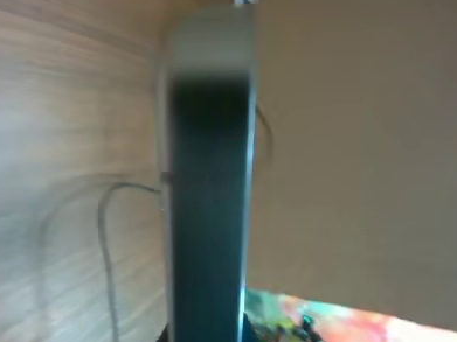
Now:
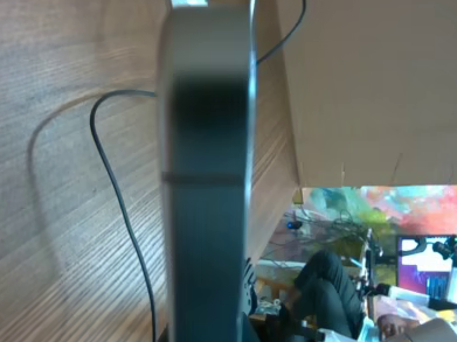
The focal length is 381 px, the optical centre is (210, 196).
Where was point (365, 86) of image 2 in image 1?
[298, 211]
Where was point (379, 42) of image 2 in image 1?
[314, 180]
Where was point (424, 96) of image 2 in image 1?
[342, 230]
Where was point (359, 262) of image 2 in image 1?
out of view
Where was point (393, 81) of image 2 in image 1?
[320, 212]
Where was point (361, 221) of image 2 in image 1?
[274, 328]
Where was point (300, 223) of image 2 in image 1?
hidden
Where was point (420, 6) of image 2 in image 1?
[348, 162]
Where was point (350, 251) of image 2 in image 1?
out of view
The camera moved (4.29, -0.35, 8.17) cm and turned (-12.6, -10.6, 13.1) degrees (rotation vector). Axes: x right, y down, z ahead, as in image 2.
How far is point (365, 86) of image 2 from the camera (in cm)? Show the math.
In image 1: (298, 211)
Lens distortion: small
Corrected for the turn = (298, 211) rotated by (12.6, 10.6, -13.1) degrees = (370, 94)
Disparity in y = 94 - 86 = 8 px, too small to triangulate
Depth by eye: about 78.0 cm
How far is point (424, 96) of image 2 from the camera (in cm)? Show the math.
In image 1: (342, 230)
Lens distortion: small
Corrected for the turn = (342, 230) rotated by (12.6, 10.6, -13.1) degrees = (424, 103)
Disparity in y = 103 - 96 = 7 px, too small to triangulate
Depth by eye: about 74.0 cm
